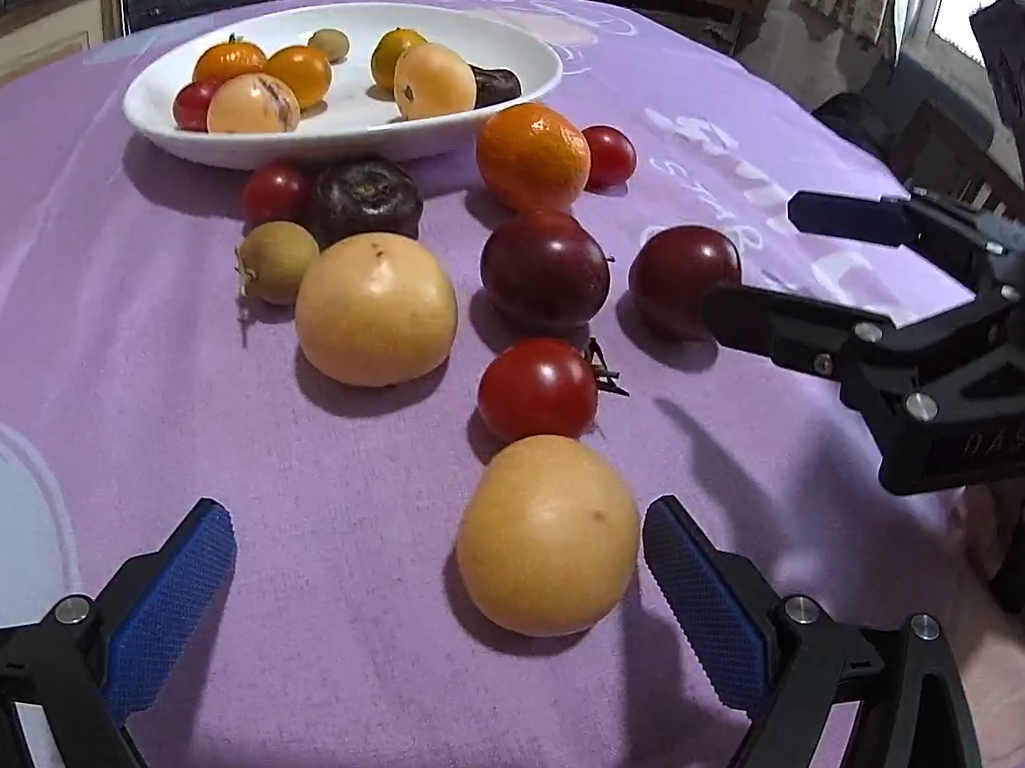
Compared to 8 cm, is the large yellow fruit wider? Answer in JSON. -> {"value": false}
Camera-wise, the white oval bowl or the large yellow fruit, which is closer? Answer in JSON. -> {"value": "large yellow fruit"}
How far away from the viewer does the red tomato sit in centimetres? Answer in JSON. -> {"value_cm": 12.3}
